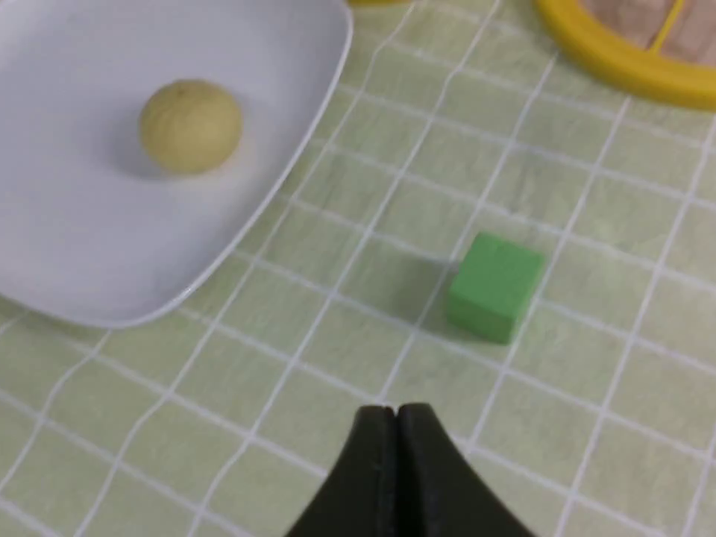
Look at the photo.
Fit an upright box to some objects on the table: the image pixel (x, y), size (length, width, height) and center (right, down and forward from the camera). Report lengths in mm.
1. green block: [491, 291]; [40, 35, 36]; [66, 13, 331] mm

